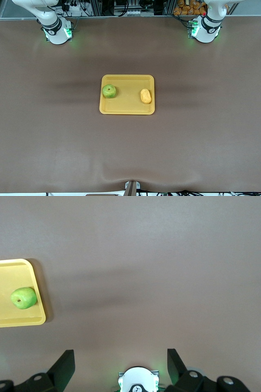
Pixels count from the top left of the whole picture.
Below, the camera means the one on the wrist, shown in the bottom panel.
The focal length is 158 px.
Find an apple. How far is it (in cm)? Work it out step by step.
Pixel: (24, 297)
Edge pixels: (19, 287), (27, 308)
Size in pixels = √((27 − 19)² + (308 − 287)²) = 22 px
Physical size ≈ 7.9 cm
Distance = focal length × physical size ÷ size in pixels = 158 × 7.9 ÷ 22 = 56.7 cm
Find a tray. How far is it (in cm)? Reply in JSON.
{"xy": [20, 319], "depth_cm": 65.6}
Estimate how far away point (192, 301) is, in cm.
61.3
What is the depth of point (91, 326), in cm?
66.8
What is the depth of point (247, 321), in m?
0.630
